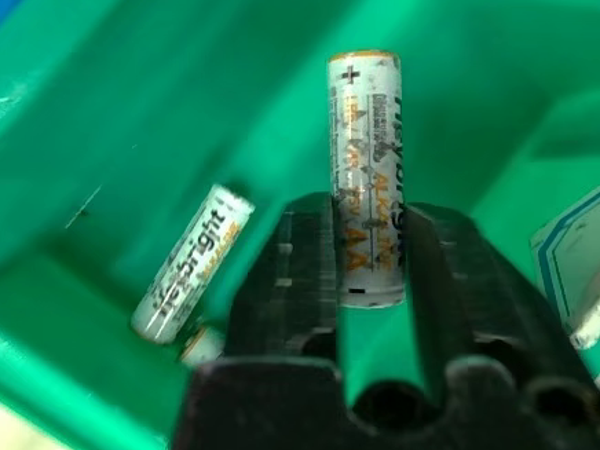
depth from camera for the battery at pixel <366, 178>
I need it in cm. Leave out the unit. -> 10.9
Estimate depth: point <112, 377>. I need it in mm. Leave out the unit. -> 127
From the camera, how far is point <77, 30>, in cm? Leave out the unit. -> 8.7
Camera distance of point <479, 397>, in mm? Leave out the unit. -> 57
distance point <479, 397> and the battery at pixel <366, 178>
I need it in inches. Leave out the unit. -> 2.3
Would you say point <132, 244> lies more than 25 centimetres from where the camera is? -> no
